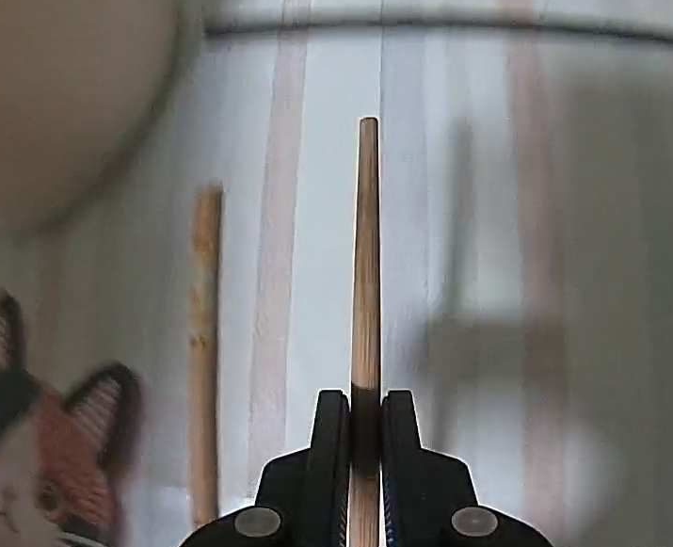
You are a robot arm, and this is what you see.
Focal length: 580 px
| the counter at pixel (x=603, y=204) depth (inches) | 6.7 |
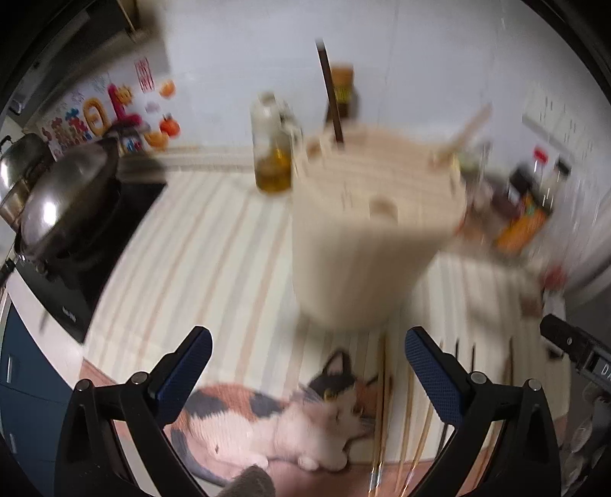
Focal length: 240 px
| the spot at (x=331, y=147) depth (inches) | 6.9 |
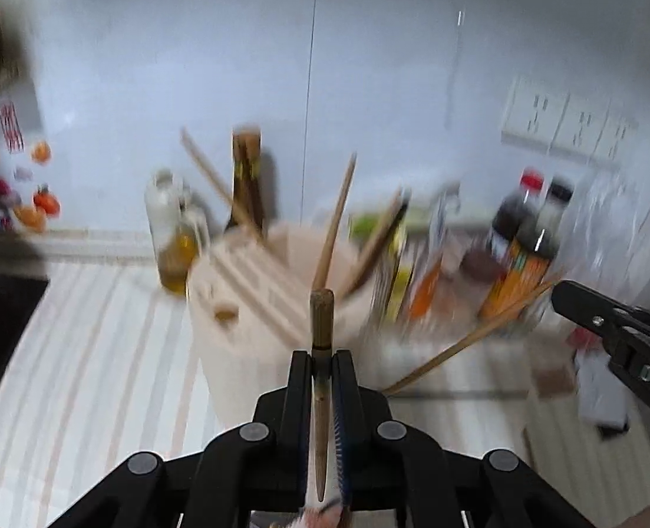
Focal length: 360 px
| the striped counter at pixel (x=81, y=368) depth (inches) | 15.4 |
